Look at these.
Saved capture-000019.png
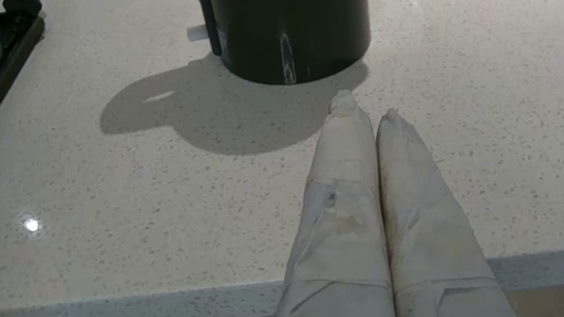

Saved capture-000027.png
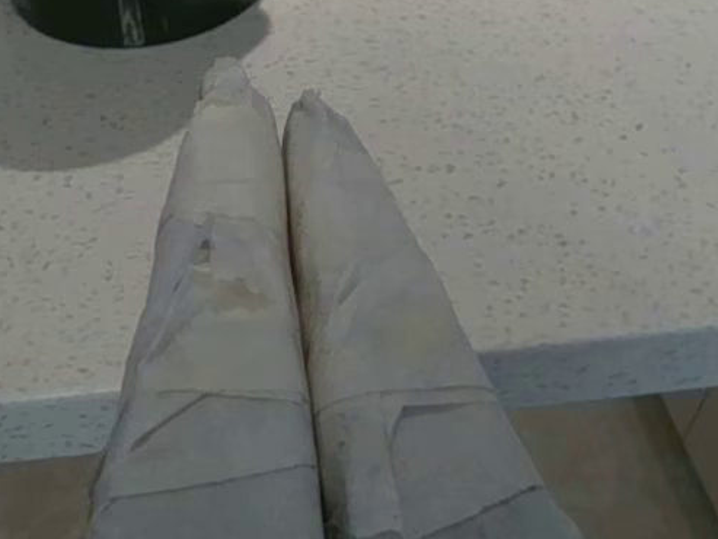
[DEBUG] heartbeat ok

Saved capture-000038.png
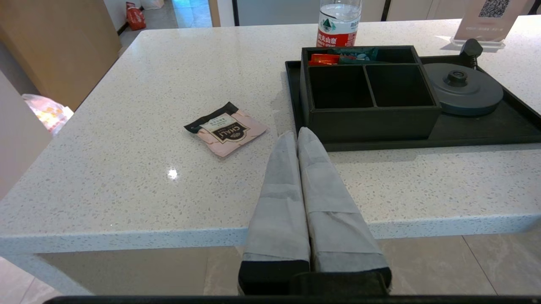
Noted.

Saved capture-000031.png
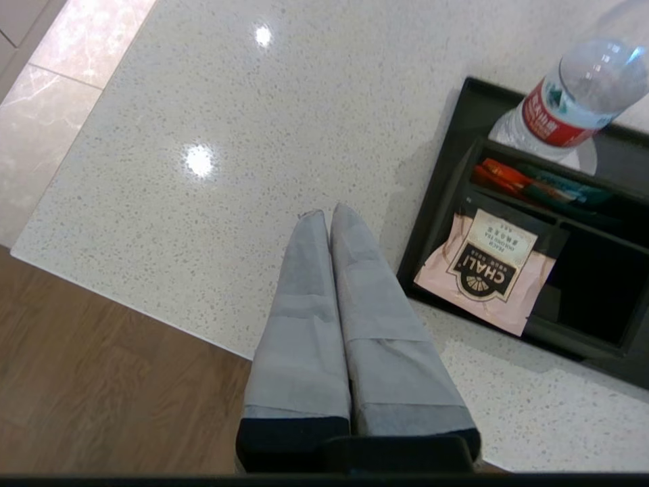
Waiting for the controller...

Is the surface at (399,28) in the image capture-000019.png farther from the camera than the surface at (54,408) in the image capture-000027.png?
yes
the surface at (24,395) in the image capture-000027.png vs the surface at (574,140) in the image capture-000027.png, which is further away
the surface at (574,140) in the image capture-000027.png
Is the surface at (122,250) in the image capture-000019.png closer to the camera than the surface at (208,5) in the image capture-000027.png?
yes
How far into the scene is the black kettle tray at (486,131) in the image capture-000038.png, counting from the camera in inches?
roughly 15.6 in
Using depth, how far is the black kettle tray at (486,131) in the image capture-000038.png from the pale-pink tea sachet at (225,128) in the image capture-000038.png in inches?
roughly 14.8 in
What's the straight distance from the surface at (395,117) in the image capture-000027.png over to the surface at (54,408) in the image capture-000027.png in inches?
roughly 7.4 in
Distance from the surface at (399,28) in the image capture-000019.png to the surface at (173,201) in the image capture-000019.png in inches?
roughly 10.3 in
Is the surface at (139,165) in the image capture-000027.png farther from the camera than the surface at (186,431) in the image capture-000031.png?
no
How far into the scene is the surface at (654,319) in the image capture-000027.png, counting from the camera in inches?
roughly 13.5 in
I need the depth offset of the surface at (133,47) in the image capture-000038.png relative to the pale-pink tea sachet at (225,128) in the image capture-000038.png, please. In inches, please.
roughly 8.2 in
